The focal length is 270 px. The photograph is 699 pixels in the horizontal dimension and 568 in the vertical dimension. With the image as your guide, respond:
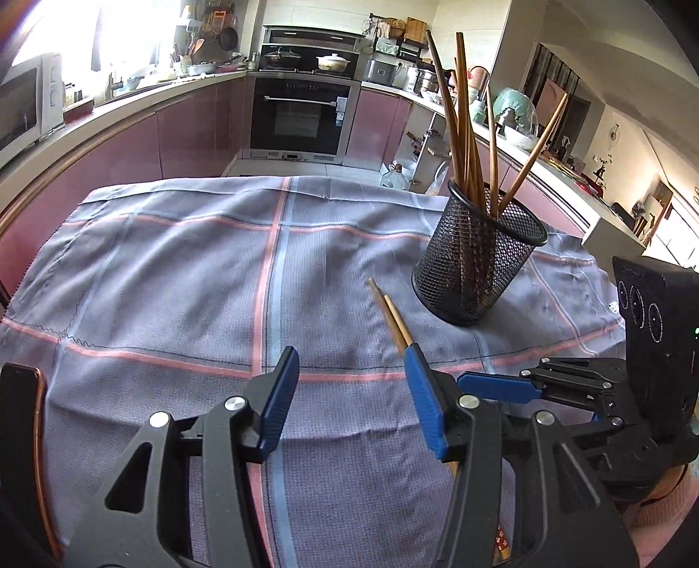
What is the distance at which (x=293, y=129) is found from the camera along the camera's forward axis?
1925mm

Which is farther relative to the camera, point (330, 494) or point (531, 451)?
point (330, 494)

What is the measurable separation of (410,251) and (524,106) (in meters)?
1.59

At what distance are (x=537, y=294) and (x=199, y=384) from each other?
34.6cm

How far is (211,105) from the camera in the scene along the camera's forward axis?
107.8 cm

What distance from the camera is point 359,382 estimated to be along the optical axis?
160 millimetres

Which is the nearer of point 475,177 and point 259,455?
point 259,455

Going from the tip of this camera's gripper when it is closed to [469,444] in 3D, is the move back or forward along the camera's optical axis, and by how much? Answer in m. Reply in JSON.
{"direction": "back", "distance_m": 0.072}

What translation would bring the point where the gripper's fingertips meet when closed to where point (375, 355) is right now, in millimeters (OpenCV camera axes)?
(16, 14, 46)

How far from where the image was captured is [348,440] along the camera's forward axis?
132mm

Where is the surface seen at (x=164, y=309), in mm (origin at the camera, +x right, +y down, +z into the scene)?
(-133, 19, 156)

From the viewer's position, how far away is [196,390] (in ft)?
0.42

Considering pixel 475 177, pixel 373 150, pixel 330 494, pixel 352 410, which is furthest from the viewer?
pixel 373 150

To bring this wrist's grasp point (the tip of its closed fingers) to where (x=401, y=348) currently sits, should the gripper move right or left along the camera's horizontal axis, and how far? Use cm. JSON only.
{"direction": "right", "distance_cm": 3.5}

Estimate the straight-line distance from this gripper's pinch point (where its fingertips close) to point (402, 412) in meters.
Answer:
0.06

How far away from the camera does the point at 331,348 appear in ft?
0.56

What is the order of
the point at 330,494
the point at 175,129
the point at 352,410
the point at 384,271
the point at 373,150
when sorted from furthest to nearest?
the point at 373,150 > the point at 175,129 > the point at 384,271 > the point at 352,410 > the point at 330,494

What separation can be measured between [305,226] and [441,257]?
13.4 cm

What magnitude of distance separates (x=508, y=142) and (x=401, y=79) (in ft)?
5.82

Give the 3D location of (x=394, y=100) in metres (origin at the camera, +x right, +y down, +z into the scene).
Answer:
(0.343, -1.474, 1.799)

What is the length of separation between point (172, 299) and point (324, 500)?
16.5cm

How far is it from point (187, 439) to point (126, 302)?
15.1cm

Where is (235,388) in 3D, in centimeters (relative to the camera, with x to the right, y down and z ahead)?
(-6.7, 6.1, 13.7)

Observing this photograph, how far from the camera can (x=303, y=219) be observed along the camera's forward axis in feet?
0.88

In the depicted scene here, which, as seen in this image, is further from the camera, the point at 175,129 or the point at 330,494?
the point at 175,129

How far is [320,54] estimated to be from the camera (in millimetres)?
1685

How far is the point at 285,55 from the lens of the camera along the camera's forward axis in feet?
5.01
